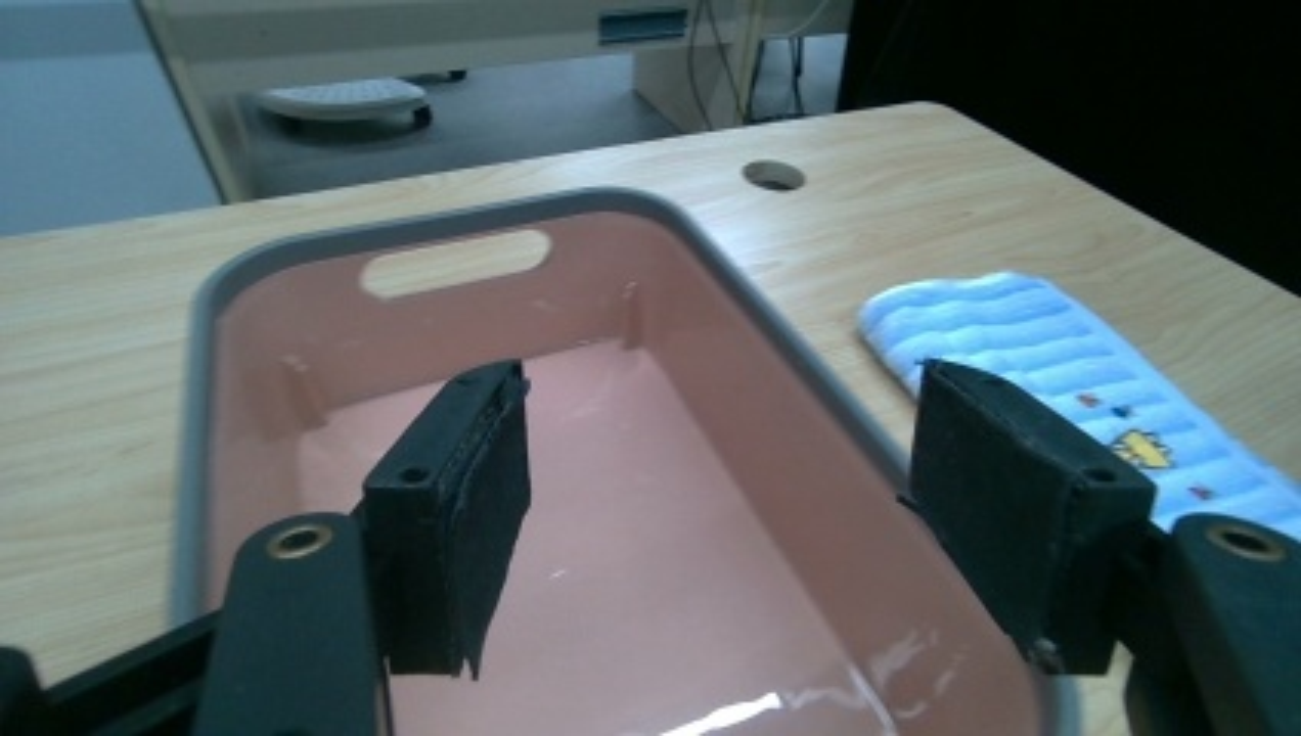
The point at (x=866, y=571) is 0.045 metres above the table.
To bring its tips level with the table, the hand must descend 0.160 metres.
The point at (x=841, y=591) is 0.025 metres above the table.
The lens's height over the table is 0.243 metres.
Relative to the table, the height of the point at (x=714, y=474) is 0.000 metres.
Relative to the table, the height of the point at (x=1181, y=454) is 0.017 metres.
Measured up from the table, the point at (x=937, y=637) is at 0.054 metres.
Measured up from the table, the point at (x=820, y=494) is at 0.050 metres.
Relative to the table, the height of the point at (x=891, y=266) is 0.000 metres.
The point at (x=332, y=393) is 0.016 metres above the table.
